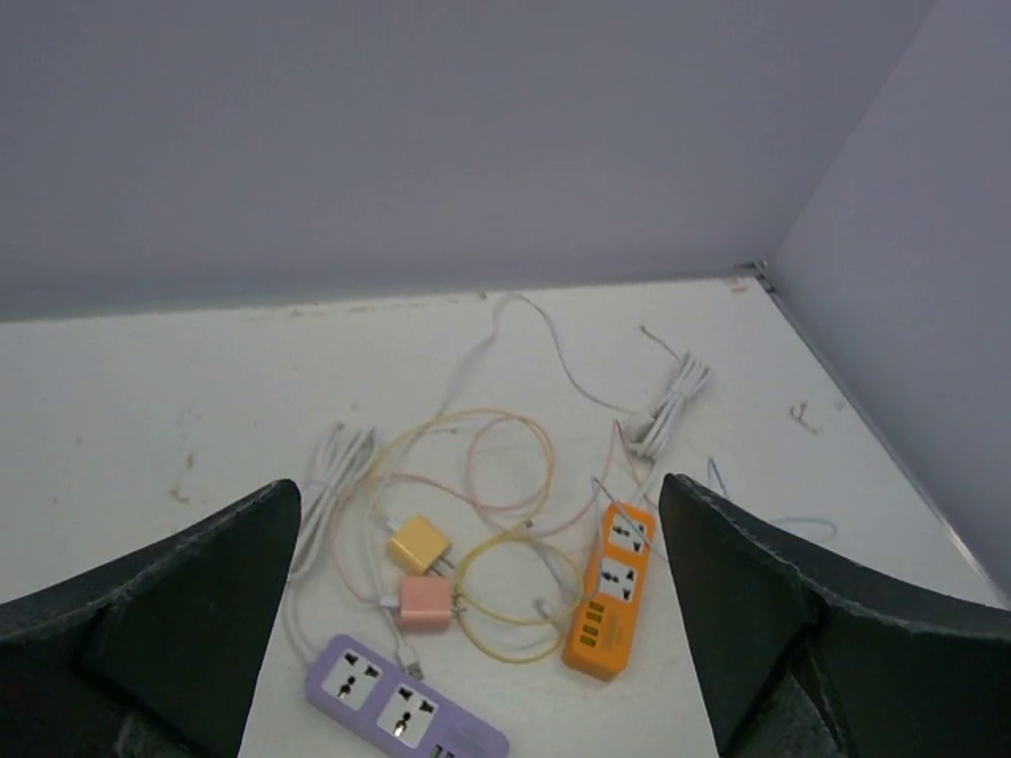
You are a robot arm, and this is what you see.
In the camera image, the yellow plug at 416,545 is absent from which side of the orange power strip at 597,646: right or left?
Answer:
right
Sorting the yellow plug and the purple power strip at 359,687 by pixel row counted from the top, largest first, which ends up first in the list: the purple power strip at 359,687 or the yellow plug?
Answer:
the purple power strip
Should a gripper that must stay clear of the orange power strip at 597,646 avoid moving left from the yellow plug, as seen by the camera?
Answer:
no
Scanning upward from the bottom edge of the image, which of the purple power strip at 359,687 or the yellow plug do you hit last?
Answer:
the yellow plug
